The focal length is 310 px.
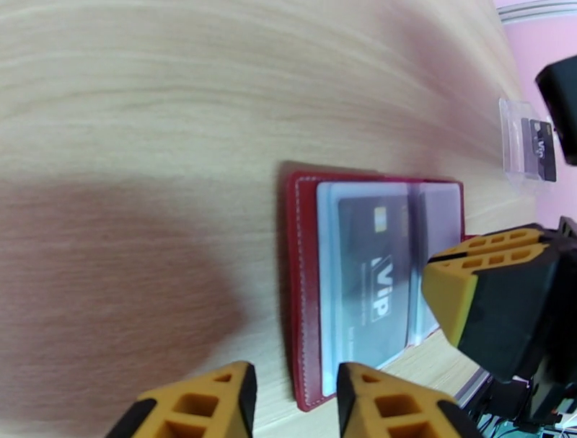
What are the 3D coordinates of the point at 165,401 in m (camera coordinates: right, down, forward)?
(-0.031, 0.044, 0.061)

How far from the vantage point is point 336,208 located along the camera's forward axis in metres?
0.12

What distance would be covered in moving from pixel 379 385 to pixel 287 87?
0.11m

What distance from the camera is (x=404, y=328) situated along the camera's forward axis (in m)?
0.15

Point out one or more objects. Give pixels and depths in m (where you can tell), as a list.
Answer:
- table [145, 145]: 0.085 m
- clear case [521, 141]
- dark VIP card [371, 280]: 0.131 m
- card holder [301, 287]: 0.112 m

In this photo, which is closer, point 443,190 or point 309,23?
point 309,23

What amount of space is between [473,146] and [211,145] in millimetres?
230

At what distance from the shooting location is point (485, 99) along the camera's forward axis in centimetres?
25.6

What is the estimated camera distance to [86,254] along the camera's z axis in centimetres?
7.5

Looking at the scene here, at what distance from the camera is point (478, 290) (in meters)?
0.10

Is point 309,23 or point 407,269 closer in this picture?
point 309,23

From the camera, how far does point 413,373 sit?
181 millimetres

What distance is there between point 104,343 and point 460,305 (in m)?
0.13

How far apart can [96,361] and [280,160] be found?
9.9 centimetres

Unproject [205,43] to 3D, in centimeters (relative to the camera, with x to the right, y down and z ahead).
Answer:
(-3.1, -6.7, 9.2)

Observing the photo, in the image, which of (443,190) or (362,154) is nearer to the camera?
(362,154)

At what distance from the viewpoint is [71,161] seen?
0.07 m

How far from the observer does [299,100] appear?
11.7 cm
